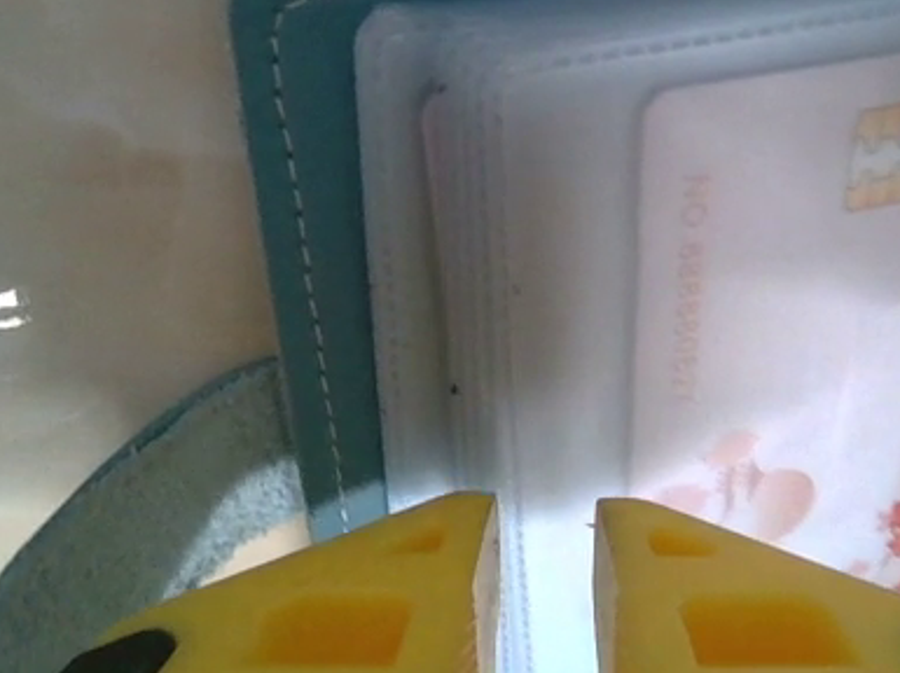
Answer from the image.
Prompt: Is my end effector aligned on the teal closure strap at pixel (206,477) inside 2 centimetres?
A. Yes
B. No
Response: B

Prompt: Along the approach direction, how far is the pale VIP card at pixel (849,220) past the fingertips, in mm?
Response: 15 millimetres

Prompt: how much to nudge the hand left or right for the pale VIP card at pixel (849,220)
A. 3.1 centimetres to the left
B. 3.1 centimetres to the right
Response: B

